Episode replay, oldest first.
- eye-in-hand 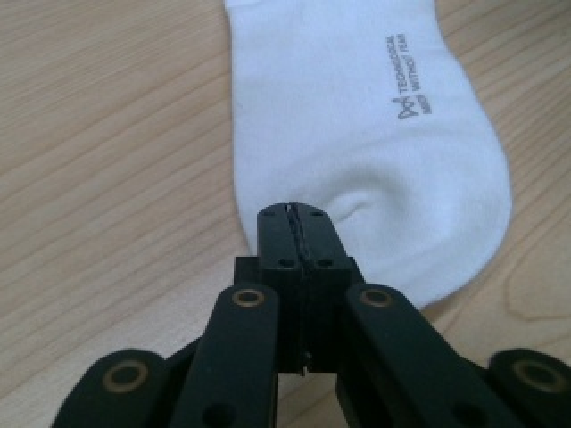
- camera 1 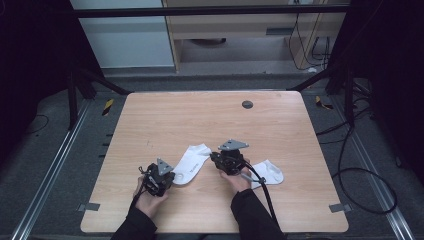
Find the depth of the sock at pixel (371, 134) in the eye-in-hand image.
12.2 cm
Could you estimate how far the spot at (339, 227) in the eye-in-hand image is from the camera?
10.2 cm
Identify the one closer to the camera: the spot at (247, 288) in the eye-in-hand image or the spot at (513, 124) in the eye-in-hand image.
The spot at (247, 288) in the eye-in-hand image
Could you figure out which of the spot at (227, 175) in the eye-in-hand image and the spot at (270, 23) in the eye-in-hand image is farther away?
The spot at (270, 23) in the eye-in-hand image
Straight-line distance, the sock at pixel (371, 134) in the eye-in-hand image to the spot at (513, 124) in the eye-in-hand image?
5.2 cm
